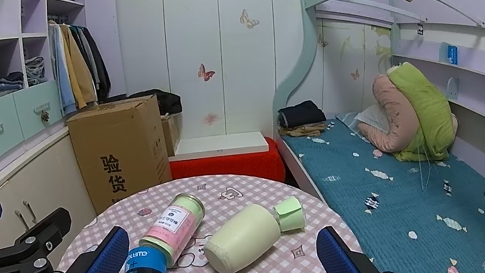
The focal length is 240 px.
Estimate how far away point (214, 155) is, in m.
1.640
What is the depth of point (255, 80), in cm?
175.0
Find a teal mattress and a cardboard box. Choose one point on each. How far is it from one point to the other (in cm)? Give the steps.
Teal mattress: at (409, 211), depth ≈ 77.5 cm
Cardboard box: at (169, 121), depth ≈ 158.8 cm
Difference across the image ≈ 127.9 cm
Depth difference = 158.8 - 77.5 = 81.3 cm
Total distance = √(difference across the image² + depth difference²) = √(127.9² + 81.3²) = 151.6 cm
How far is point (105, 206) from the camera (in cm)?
131.1
